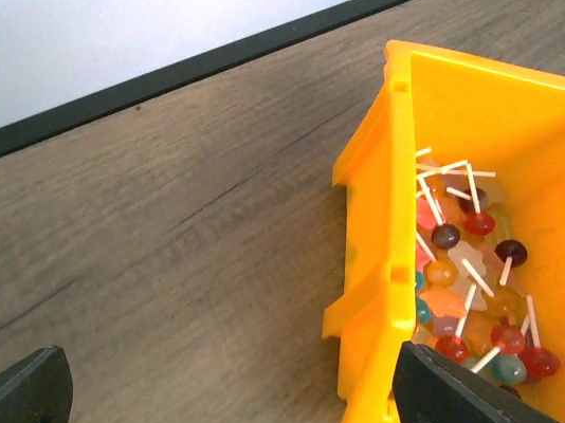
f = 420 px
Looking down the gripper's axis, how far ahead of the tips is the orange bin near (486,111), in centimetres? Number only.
14.1

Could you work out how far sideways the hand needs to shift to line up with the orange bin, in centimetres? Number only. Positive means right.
+12.9

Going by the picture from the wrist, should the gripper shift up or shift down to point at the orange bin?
up

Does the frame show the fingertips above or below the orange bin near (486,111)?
below

